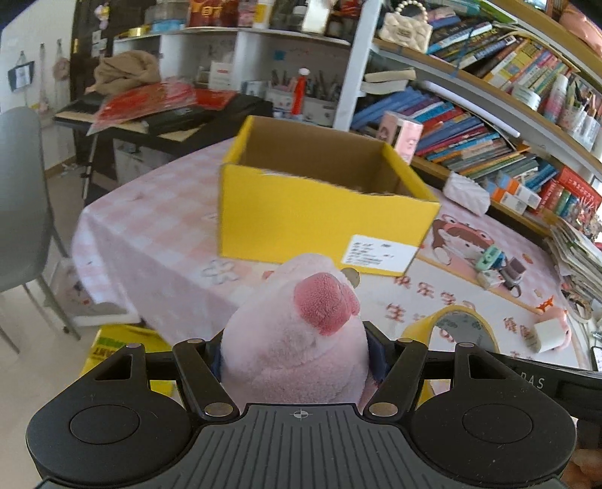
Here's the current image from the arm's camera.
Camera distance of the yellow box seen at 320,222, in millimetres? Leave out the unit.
278
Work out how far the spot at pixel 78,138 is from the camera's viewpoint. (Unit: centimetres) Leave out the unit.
167.0
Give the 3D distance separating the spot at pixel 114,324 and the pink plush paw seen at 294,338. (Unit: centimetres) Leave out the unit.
113.2
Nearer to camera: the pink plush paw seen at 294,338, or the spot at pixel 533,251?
pink plush paw seen at 294,338
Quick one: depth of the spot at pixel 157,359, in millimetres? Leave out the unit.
84
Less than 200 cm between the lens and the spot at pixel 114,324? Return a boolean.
true
